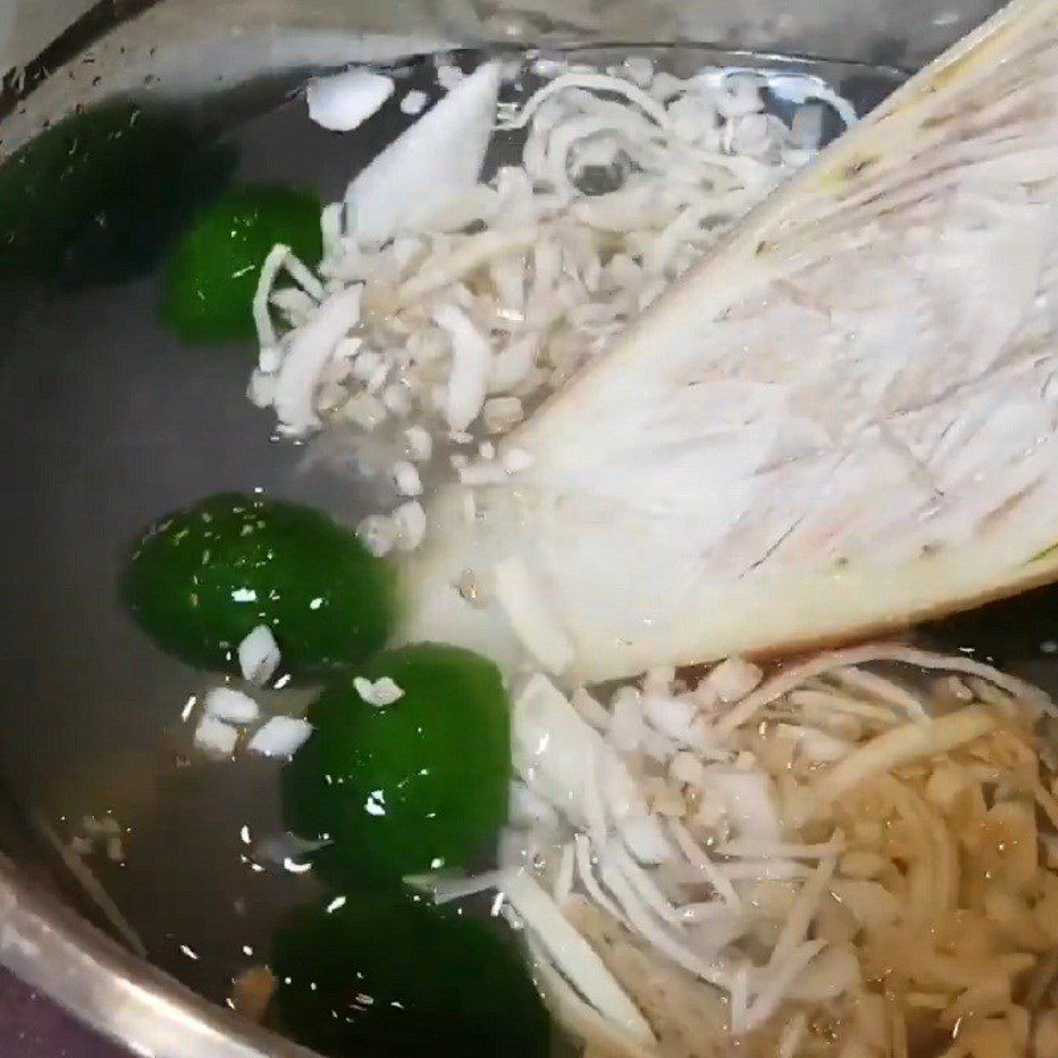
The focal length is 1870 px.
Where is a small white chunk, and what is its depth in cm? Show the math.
Position in the image: (464, 366)
Endpoints: (459, 308), (464, 430)
Size in pixels = sqrt((464 - 459)**2 + (430 - 308)**2) = 122 px
Actual size ~ 2.3 cm
Depth = focal length * actual size / size in pixels = 1870 * 2.3 / 122 = 35.3 cm
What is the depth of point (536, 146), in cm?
37.4
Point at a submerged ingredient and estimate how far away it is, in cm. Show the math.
Position in the image: (257, 586)
Endpoints: (127, 568), (392, 605)
Size in pixels = sqrt((392 - 127)**2 + (605 - 568)**2) = 268 px
Actual size ~ 4.4 cm
Depth = focal length * actual size / size in pixels = 1870 * 4.4 / 268 = 30.7 cm
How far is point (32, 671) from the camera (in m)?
0.319
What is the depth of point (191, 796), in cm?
31.5
